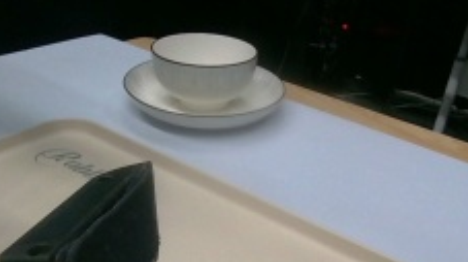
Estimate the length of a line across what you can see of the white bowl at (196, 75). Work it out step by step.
True size ≈ 10.0 cm
Opposite edges: (155, 72), (252, 72)
Size in the image = 252 - 155 = 97 px
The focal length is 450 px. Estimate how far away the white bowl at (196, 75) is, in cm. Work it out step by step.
Distance from the camera = focal length × true size / size in the image = 450 × 10.0 / 97 = 46.4 cm
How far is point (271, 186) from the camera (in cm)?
40.6
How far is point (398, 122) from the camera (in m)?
0.603
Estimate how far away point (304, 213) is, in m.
0.378
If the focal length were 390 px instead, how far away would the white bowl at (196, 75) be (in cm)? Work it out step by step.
Distance from the camera = focal length × true size / size in the image = 390 × 10.0 / 97 = 40.2 cm
